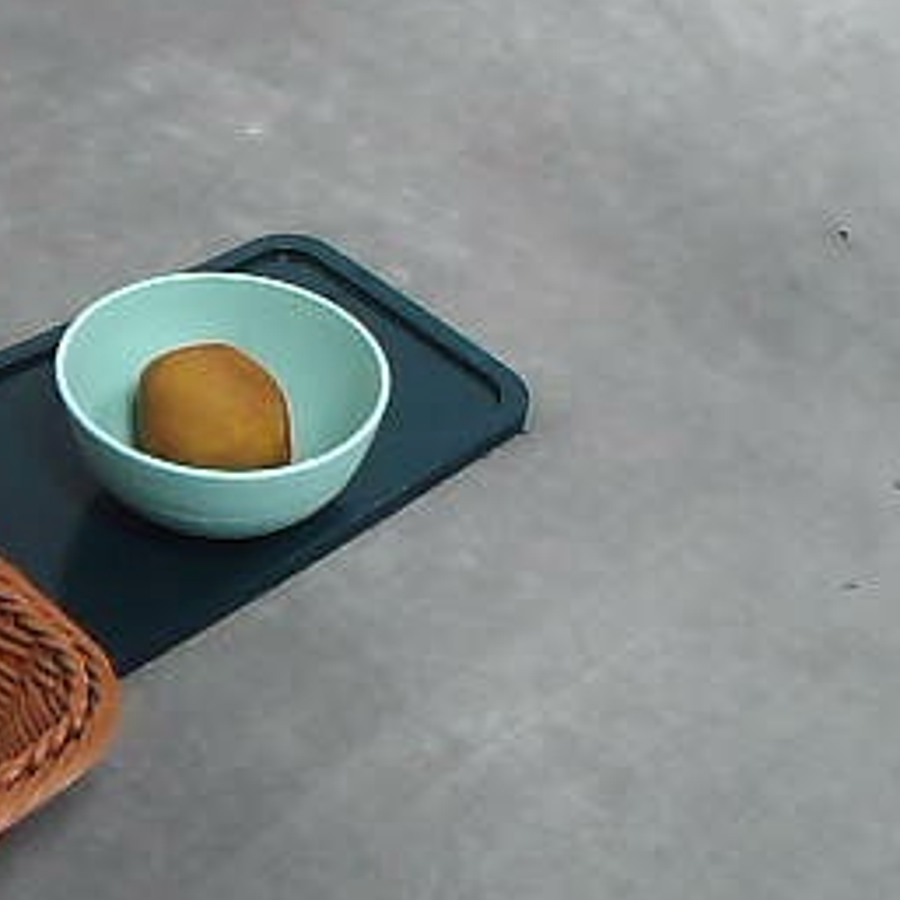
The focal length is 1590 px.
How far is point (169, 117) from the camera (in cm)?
81.4
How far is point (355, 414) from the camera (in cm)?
59.6
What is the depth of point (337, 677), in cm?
55.8
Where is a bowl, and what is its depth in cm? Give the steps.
Location: (330, 365)
Edge pixels: (64, 406), (383, 406)
Span in pixels = 383 - 64 = 319 px
Real span ≈ 11.5 cm
Distance from the camera = focal length * real span / span in pixels = 1590 * 11.5 / 319 = 57.3 cm
